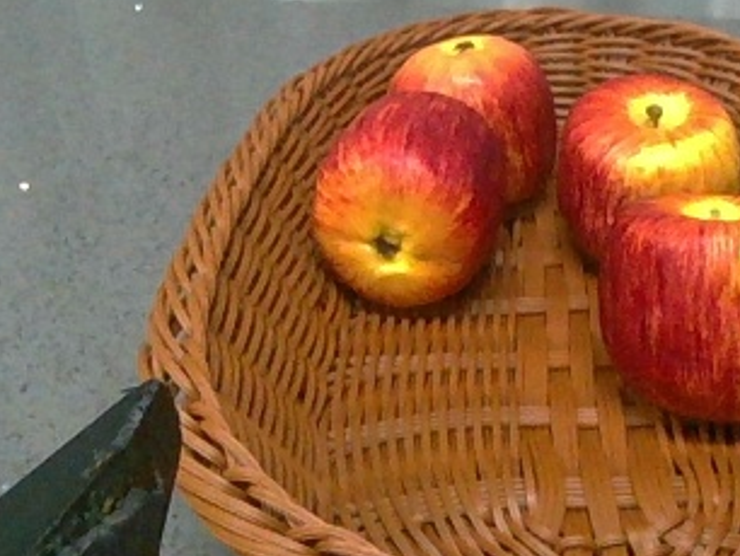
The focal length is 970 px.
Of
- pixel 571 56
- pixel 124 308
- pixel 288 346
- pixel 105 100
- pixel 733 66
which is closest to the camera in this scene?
pixel 288 346

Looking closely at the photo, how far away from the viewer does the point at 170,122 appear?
0.510 metres

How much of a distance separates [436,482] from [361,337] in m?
0.070

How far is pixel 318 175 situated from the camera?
1.091ft

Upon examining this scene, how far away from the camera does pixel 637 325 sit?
269mm

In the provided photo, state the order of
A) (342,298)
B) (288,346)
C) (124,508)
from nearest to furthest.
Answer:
1. (124,508)
2. (288,346)
3. (342,298)

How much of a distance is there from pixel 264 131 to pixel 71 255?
0.110m

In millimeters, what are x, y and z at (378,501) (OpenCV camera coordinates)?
(3, 61, 273)

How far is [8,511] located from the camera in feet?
0.271

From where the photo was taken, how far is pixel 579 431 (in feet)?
0.964

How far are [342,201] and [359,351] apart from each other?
0.050m

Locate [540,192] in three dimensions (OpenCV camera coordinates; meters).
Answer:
(0.070, -0.035, 0.393)

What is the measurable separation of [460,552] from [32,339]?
18.5 centimetres

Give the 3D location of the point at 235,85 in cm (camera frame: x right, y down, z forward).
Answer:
(-7.5, -10.9, 54.8)

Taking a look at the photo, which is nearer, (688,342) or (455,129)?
(688,342)

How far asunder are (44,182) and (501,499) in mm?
284

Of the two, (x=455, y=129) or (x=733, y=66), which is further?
(x=733, y=66)

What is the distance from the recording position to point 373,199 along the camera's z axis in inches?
12.42

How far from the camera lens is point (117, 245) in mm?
413

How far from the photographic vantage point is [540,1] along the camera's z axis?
2.134 ft

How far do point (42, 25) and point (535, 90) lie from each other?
0.401m

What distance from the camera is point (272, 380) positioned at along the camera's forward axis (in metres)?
0.288

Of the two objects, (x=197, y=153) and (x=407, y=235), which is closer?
(x=407, y=235)
